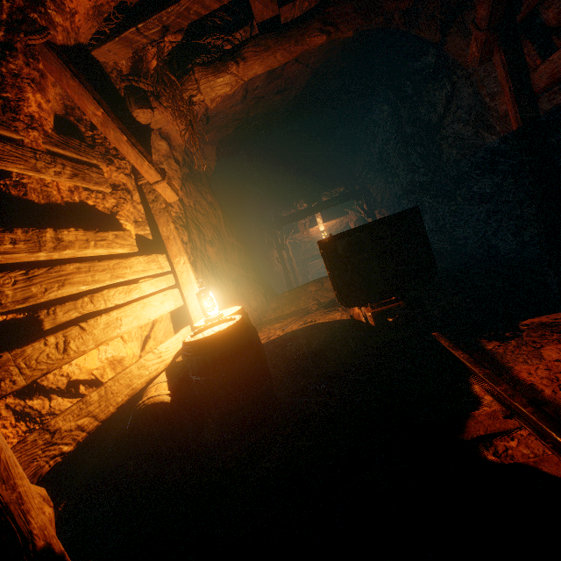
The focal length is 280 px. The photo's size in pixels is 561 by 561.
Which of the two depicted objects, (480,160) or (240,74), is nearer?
(240,74)

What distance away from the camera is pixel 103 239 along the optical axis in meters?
2.78

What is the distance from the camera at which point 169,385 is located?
2701 mm

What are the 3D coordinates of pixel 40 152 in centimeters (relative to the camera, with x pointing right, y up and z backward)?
(-206, 110, -241)

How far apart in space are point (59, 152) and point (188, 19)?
75.9 inches

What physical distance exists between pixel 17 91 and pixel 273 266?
10.0 m

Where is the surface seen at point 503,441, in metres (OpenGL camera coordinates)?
(1.30, -0.94, -1.64)

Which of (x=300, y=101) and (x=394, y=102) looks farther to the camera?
(x=394, y=102)

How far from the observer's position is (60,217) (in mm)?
2574

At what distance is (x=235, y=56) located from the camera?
3.25m

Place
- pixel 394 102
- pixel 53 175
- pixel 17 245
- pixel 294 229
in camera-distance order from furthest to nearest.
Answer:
1. pixel 294 229
2. pixel 394 102
3. pixel 53 175
4. pixel 17 245

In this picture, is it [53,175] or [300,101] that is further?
[300,101]

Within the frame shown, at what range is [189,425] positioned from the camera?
2.54 metres

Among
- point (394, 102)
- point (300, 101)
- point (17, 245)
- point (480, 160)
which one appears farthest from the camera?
point (394, 102)

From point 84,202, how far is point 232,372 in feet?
7.79

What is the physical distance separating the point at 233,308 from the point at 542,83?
3.91 m

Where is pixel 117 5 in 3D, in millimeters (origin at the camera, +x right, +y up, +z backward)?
(-1635, 2763, -2820)

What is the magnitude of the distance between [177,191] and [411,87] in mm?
5181

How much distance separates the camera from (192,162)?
20.7ft

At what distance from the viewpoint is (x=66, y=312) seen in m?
2.18

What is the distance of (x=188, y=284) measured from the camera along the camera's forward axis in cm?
371

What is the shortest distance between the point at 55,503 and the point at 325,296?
5626 millimetres

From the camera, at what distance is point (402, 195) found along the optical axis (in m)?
8.48
